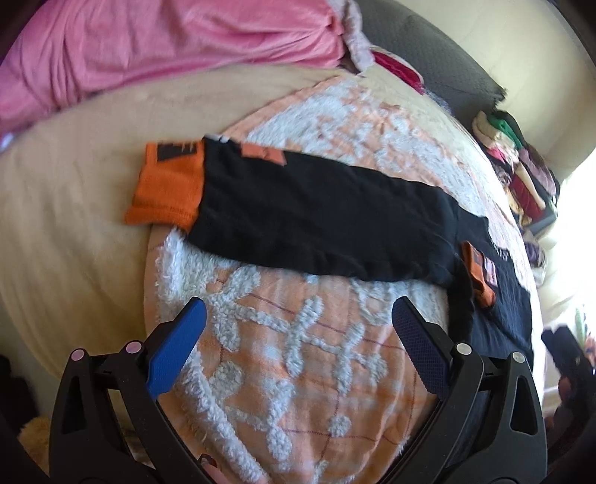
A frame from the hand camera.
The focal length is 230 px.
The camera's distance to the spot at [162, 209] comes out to 119 mm.
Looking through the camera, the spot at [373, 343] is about 144 mm away.
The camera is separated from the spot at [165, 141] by 175 mm.
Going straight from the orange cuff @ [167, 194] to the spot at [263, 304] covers 91 mm.
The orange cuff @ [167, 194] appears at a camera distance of 125 mm.
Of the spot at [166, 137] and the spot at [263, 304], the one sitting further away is the spot at [166, 137].
